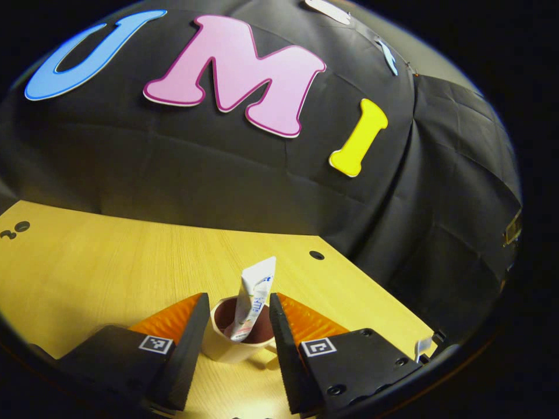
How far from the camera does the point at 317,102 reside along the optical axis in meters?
0.399

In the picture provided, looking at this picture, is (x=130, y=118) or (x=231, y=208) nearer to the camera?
(x=130, y=118)

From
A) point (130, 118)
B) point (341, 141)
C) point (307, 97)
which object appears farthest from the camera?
point (341, 141)

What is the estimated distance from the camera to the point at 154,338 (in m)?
0.055

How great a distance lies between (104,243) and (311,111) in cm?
59.4

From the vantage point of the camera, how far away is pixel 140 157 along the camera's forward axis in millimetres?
292

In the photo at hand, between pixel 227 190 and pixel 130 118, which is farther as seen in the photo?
pixel 227 190

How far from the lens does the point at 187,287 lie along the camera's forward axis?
0.905 ft

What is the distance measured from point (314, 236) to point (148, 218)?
1.830 feet

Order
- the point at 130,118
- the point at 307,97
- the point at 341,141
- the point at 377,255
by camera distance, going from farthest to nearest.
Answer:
the point at 377,255, the point at 341,141, the point at 307,97, the point at 130,118

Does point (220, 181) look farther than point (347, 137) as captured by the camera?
No

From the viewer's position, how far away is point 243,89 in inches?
12.12

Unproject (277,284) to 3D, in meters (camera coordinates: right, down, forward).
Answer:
(0.001, 0.189, 0.387)

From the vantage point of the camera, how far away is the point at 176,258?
0.336 metres

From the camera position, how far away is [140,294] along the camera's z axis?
0.678ft

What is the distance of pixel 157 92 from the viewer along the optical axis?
22.6cm

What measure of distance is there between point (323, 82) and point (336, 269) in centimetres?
61.0

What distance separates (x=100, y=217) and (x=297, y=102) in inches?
23.56

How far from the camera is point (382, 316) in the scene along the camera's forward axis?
1.206 ft

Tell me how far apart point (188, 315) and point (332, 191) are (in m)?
0.568

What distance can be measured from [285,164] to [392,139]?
0.495 metres

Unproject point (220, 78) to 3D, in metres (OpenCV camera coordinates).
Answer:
(-0.099, -0.298, 0.271)

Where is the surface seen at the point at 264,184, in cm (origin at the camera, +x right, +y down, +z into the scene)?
(-3.8, -7.2, 47.0)
